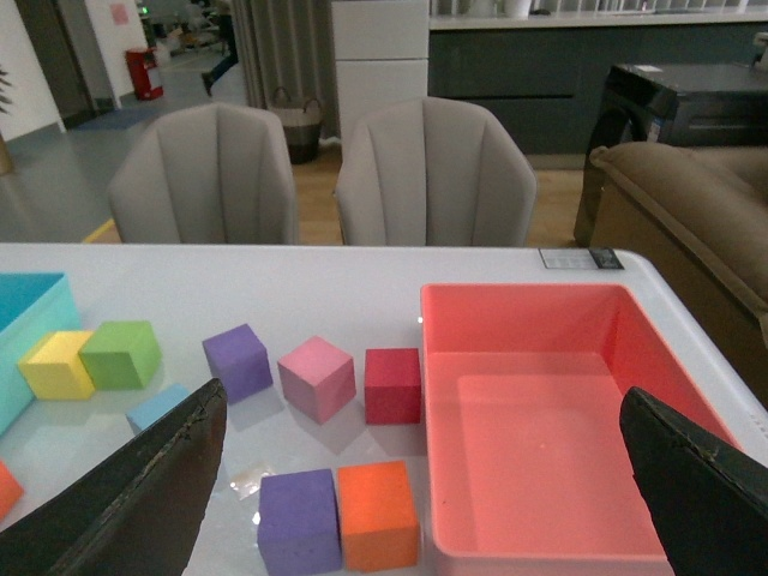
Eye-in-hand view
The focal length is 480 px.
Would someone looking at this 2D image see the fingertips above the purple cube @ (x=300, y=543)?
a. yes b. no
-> a
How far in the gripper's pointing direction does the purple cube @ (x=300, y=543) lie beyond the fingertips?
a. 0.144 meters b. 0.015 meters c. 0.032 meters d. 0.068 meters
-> a
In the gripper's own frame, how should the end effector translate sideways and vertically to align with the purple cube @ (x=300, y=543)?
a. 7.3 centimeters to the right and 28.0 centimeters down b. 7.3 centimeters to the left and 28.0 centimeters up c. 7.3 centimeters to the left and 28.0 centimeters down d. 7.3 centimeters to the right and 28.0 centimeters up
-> c
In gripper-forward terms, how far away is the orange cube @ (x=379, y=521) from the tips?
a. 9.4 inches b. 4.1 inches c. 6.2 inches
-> c
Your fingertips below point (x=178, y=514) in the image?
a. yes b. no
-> b
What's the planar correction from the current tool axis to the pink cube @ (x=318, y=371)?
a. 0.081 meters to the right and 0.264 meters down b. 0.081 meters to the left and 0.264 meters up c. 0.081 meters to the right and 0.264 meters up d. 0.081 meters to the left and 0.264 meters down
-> d
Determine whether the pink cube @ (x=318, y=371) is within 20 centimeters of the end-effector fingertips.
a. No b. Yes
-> a
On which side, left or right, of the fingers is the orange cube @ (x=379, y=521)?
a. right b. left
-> b
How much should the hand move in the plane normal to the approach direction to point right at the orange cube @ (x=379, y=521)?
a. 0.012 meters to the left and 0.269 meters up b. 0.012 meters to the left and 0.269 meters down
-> b
